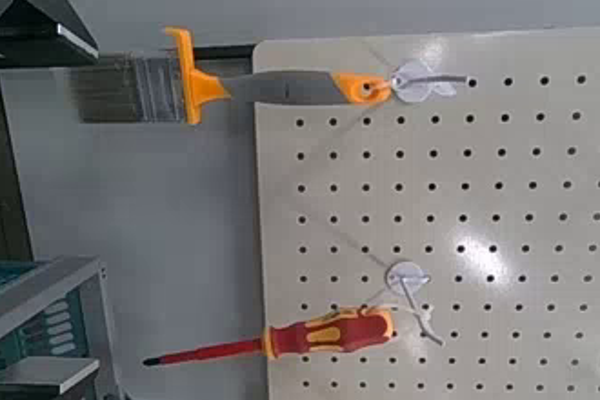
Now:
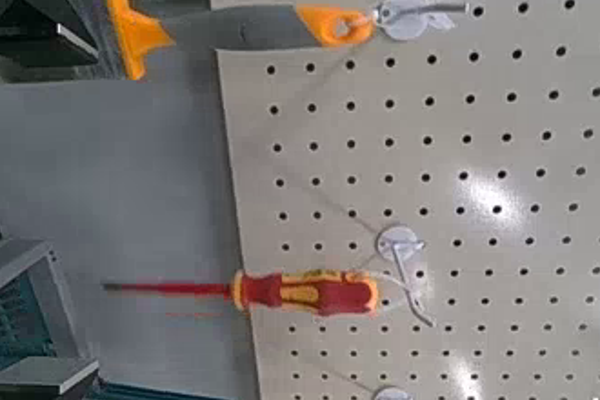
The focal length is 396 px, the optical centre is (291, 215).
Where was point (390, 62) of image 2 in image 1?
[400, 120]
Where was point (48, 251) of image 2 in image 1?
[100, 268]
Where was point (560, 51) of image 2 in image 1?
[540, 117]
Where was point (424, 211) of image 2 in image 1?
[429, 249]
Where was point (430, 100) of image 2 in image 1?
[434, 153]
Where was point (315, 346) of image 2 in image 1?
[326, 376]
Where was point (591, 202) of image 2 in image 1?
[575, 245]
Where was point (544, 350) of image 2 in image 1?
[541, 384]
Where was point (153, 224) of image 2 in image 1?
[180, 256]
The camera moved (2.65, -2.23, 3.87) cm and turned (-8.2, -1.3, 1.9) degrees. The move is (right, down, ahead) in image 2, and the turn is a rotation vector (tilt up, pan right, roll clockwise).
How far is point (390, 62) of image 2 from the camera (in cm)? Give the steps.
Same point in image 1: (400, 120)
Lens distortion: small
Without the rotation = (400, 120) rotated by (8.2, 1.3, -1.9) degrees = (411, 53)
Shift in x = 411 - 390 = 21 px
Pixels from centre = 411 - 291 = 120 px
Depth = (focal length * move right - pixels from centre * move ahead) / shift = (396 * 2.65 - 120 * 3.87) / 21 = (1049.4 - 464.4) / 21 = 585 / 21 = 27.9 cm
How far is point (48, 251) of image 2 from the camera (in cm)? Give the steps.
Same point in image 1: (100, 268)
Lens distortion: small
Without the rotation = (100, 268) rotated by (8.2, 1.3, -1.9) degrees = (114, 217)
Shift in x = 114 - 48 = 66 px
Pixels from centre = 114 - 291 = -177 px
Depth = (focal length * move right - pixels from centre * move ahead) / shift = (396 * 2.65 - (-177) * 3.87) / 66 = (1049.4 - (-684.99)) / 66 = 1734.39 / 66 = 26.3 cm
